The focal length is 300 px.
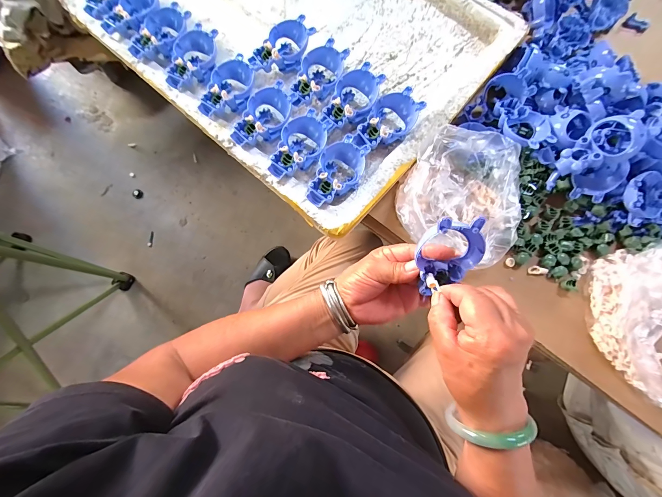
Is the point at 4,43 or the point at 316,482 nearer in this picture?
the point at 316,482

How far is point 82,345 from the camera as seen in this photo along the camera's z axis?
32.45 inches

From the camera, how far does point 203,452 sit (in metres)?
0.181

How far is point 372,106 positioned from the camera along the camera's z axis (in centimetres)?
42.0

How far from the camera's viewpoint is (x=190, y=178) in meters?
0.943

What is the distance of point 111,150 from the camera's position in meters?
0.955

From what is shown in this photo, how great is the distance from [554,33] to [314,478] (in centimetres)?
68.9

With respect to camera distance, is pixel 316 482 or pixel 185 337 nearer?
pixel 316 482

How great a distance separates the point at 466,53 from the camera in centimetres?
47.3

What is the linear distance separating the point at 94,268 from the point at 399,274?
2.665 ft

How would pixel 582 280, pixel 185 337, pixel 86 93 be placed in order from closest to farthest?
pixel 185 337, pixel 582 280, pixel 86 93

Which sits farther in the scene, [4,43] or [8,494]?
[4,43]

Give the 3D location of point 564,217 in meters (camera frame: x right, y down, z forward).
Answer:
(0.335, -0.044, 0.433)

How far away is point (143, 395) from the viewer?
223 millimetres

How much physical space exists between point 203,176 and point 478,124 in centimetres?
79.7

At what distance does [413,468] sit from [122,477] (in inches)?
6.99

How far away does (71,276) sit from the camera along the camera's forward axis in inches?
31.98

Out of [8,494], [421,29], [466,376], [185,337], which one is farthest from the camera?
[421,29]

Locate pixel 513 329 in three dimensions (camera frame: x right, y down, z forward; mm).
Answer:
(136, 60, 224)

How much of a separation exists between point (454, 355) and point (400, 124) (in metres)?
0.341

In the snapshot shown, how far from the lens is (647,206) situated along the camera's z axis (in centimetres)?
41.3

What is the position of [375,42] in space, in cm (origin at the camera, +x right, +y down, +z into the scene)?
(7.1, -32.6, 47.7)

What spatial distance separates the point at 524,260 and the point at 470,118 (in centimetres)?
22.8
